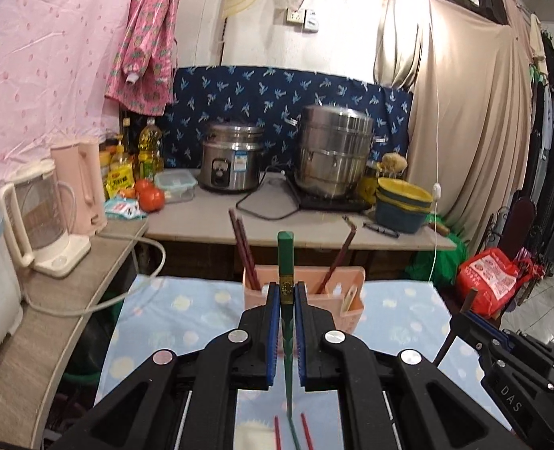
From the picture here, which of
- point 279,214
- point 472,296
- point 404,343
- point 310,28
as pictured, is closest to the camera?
point 472,296

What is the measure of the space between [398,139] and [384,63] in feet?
1.402

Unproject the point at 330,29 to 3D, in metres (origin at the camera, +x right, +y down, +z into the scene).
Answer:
(0.261, -1.010, 0.949)

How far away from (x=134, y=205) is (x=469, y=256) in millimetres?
1611

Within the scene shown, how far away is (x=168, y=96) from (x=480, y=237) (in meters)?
1.733

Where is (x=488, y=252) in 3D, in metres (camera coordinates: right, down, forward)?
(1.089, 0.145, 0.921)

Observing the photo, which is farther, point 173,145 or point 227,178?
point 173,145

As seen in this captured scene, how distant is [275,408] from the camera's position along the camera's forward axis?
28.3 cm

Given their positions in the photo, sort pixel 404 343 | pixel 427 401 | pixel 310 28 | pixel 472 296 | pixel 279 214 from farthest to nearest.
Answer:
pixel 310 28 → pixel 279 214 → pixel 404 343 → pixel 472 296 → pixel 427 401

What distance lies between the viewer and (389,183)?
89.2 cm

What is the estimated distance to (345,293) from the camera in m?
0.395

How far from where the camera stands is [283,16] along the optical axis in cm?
90.4

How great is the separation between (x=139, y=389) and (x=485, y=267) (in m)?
1.291

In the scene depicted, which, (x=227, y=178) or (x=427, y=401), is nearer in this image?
(x=427, y=401)

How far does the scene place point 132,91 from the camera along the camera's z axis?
0.803 metres

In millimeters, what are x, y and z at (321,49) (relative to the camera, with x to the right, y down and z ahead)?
(218, -892, 1007)

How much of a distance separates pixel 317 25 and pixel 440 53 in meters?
0.620

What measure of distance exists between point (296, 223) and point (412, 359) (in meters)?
0.712

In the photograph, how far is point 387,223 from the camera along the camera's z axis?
803 millimetres

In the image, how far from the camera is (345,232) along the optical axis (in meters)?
0.752

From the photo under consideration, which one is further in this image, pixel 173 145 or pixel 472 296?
pixel 173 145

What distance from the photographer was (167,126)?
1.040m

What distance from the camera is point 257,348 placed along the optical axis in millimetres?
75
